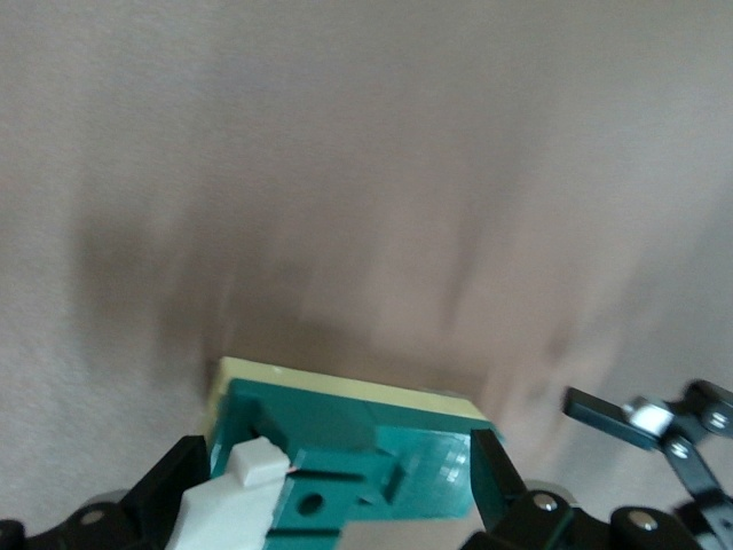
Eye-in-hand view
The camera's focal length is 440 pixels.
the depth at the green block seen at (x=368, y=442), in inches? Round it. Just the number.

6

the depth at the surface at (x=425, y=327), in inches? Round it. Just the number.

8

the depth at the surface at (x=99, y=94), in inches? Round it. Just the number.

5

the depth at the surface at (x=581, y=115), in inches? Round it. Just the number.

7

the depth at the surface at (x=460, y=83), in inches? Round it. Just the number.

6

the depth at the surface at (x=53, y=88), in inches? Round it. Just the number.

5

